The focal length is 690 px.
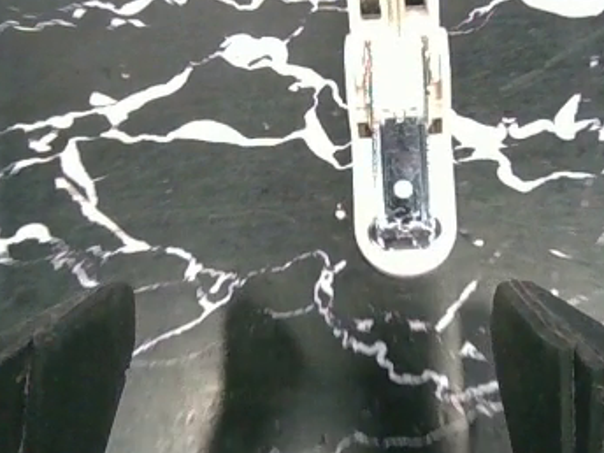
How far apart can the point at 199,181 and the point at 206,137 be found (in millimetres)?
14

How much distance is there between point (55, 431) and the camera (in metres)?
0.11

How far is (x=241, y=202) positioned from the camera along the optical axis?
0.664 feet

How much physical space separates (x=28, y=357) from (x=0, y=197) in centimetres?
12.8

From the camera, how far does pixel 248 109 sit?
8.19 inches

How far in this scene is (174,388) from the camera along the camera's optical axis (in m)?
0.19

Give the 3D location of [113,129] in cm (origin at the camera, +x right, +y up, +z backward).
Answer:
(-5.7, 3.0, -21.4)

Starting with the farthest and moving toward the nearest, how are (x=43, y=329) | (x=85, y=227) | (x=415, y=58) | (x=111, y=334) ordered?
(x=85, y=227)
(x=415, y=58)
(x=111, y=334)
(x=43, y=329)

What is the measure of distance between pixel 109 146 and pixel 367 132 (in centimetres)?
7.9

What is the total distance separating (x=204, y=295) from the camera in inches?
7.81

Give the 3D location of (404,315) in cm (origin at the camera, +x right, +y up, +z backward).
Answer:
(2.8, -2.4, -18.8)

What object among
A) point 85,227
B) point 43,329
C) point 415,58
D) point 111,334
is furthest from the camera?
point 85,227

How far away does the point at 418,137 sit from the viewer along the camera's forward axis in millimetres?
191

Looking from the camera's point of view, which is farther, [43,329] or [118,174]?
[118,174]

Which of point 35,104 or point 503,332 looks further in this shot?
point 35,104

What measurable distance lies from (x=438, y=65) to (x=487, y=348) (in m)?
0.08

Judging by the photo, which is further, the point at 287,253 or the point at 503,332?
the point at 287,253

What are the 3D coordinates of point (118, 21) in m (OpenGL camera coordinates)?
(-0.058, 0.065, -0.222)

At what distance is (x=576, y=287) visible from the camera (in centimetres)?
18.2

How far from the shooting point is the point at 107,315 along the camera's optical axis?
5.33 inches

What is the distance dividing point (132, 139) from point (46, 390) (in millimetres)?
117

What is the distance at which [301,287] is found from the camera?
0.19m

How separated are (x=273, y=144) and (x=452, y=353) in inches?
3.10
